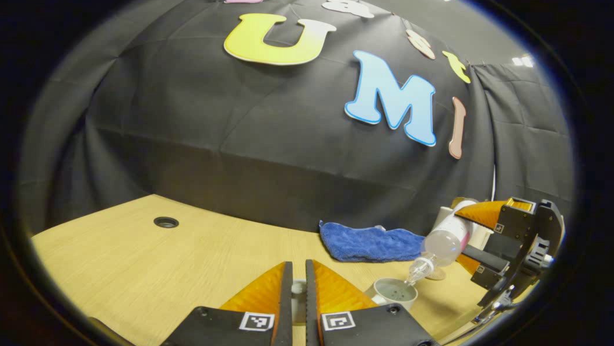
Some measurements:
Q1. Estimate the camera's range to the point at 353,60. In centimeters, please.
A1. Maybe 51.1 centimeters.

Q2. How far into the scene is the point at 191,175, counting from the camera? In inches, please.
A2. 16.8 inches, roughly.

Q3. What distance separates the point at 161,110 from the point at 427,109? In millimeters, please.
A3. roughly 889 millimeters

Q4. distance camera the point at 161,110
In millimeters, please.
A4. Approximately 378 millimeters.

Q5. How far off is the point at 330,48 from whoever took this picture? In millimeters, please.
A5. 490 millimeters from the camera.

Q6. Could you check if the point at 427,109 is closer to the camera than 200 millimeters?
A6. No.

